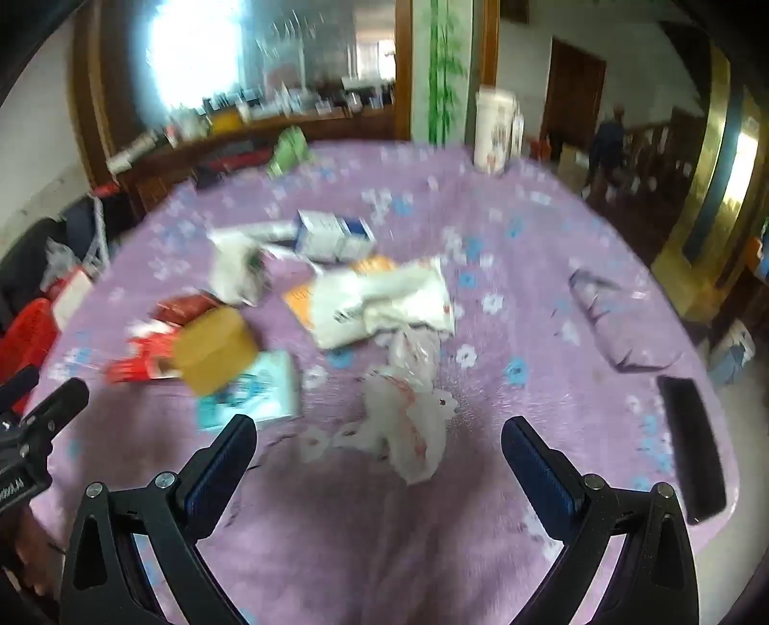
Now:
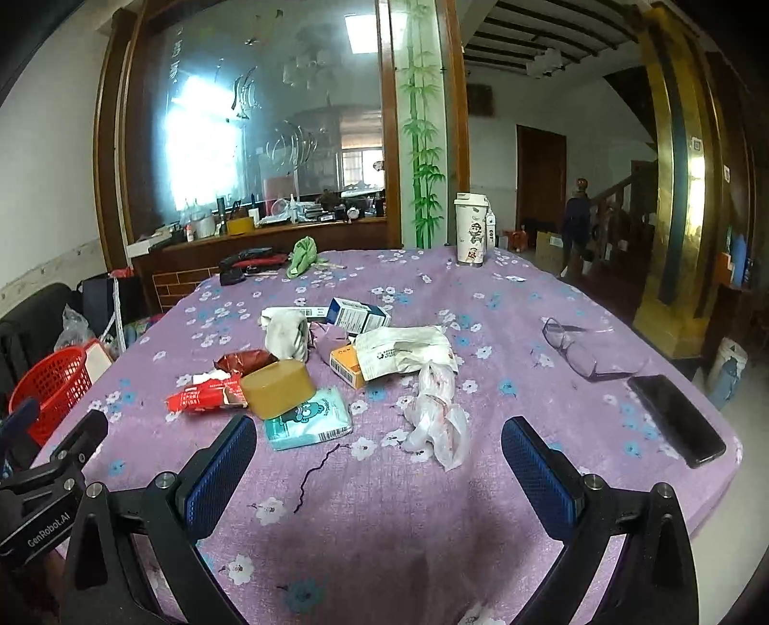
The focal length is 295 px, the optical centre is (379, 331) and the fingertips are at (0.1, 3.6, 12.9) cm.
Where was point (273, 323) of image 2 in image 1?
[219, 254]
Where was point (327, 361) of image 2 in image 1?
[284, 303]
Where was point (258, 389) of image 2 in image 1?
[186, 360]
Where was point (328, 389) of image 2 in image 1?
[275, 352]
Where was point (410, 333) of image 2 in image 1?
[388, 281]
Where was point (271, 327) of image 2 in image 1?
[217, 260]
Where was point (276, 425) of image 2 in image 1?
[207, 409]
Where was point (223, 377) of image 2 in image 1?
[165, 330]
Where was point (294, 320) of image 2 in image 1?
[240, 253]
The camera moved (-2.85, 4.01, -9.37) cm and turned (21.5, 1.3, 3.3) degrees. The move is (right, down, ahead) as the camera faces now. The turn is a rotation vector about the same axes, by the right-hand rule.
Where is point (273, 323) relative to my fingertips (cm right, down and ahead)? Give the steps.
Same point in image 1: (219, 254)
Lens distortion: too large to triangulate
Estimated depth ≈ 33.3 cm
Right of the camera ≈ -12.5 cm
Down from the camera ≈ -1.0 cm
Offset = (right, down, depth) − fingertips = (-12.5, -1.0, 33.3) − (0.1, 3.6, 12.9) = (-12.6, -4.6, 20.4) cm
If I closed now, would that point be between the fingertips? no
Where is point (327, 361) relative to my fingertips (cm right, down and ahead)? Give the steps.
Same point in image 1: (284, 303)
Lens distortion: small
With the camera's turn undone = (284, 303) rotated by (-21.5, -1.3, -3.3) degrees = (274, 422)
Parallax in y = 422 − 361 = 61 px
Pixels from centre = 422 − 331 = 91 px
Depth = (focal length × move down − pixels from centre × move ahead) ÷ parallax = (295 × 4.01 − 91 × (-9.37)) ÷ 61 = (1182.95 − (-852.67)) ÷ 61 = 2035.62 ÷ 61 = 33.4 cm
Right of the camera ≈ -6.0 cm
Down from the camera ≈ 3.5 cm
Offset = (right, down, depth) − fingertips = (-6.0, 3.5, 33.4) − (0.1, 3.6, 12.9) = (-6.1, -0.1, 20.5) cm
If I closed now, would that point be between the fingertips? no
